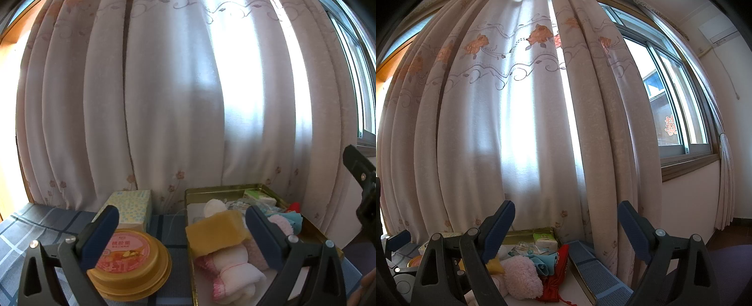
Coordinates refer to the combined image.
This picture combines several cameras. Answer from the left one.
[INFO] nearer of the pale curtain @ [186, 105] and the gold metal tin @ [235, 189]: pale curtain
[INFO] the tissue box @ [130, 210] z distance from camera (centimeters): 23.4
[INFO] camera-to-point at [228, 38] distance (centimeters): 25.5
